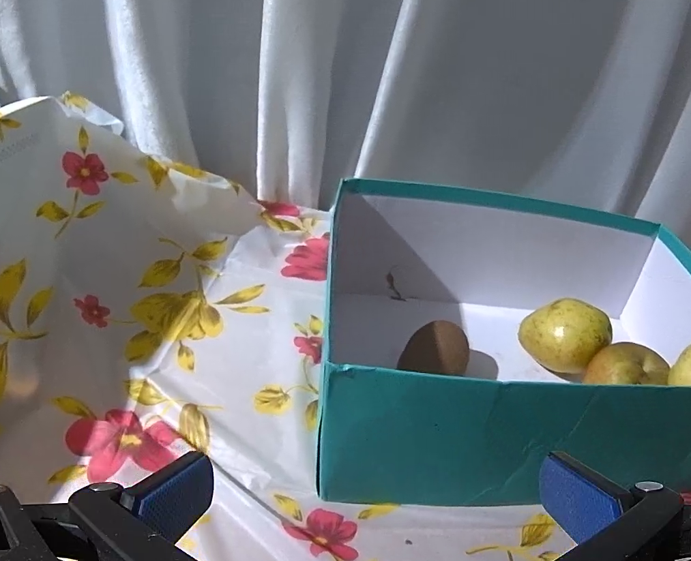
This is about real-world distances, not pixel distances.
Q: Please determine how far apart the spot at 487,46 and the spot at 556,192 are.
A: 19.2 centimetres
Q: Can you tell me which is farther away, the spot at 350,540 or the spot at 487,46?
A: The spot at 487,46, it's more distant.
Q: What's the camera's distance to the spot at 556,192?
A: That's 54.4 centimetres.
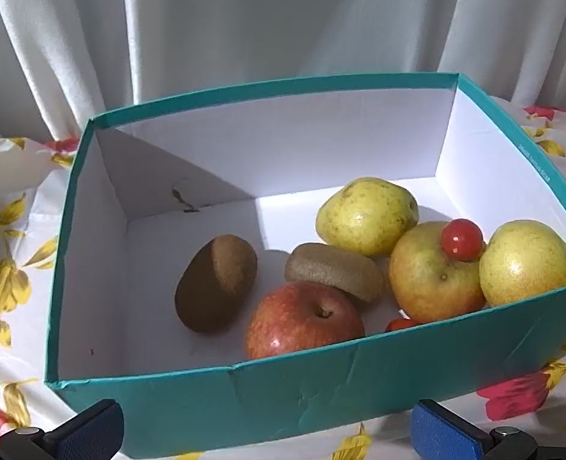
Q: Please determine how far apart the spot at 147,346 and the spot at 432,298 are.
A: 18.7 centimetres
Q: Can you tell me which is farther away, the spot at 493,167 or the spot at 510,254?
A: The spot at 493,167, it's more distant.
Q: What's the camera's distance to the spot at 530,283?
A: That's 21.1 centimetres.
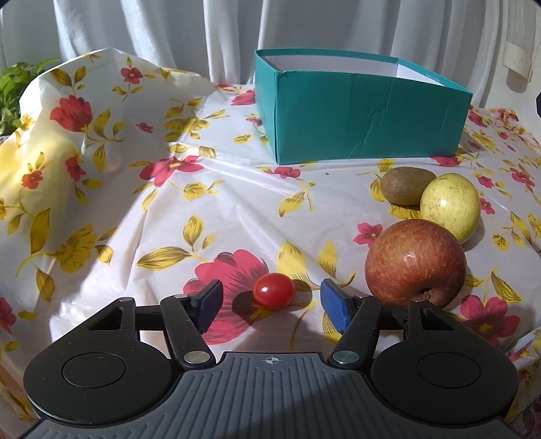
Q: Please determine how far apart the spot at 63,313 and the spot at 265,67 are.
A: 31.9 centimetres
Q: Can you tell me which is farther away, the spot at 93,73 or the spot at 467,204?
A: The spot at 93,73, it's more distant.
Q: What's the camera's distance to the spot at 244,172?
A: That's 26.7 centimetres.
